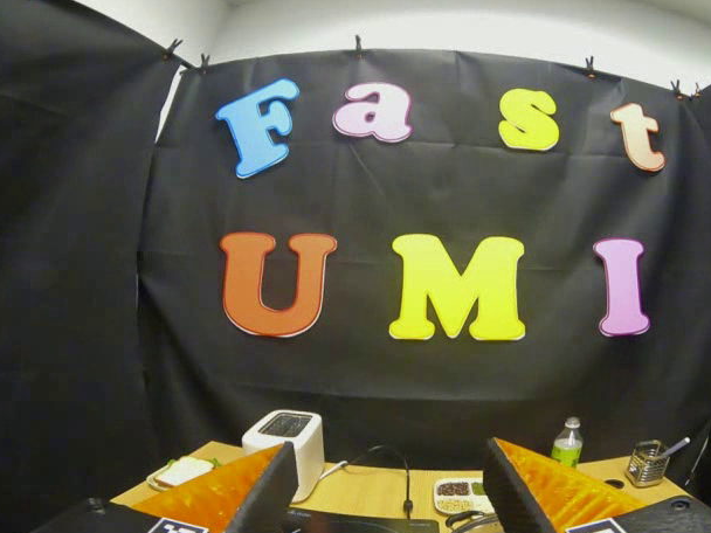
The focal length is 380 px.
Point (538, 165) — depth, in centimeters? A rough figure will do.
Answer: 95
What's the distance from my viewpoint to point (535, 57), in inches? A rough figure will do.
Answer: 41
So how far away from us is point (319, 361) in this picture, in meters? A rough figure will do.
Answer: 0.91
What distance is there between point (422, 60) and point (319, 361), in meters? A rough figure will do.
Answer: 1.09
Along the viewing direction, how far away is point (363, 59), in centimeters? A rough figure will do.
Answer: 106
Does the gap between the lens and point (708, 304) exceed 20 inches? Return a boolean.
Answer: True
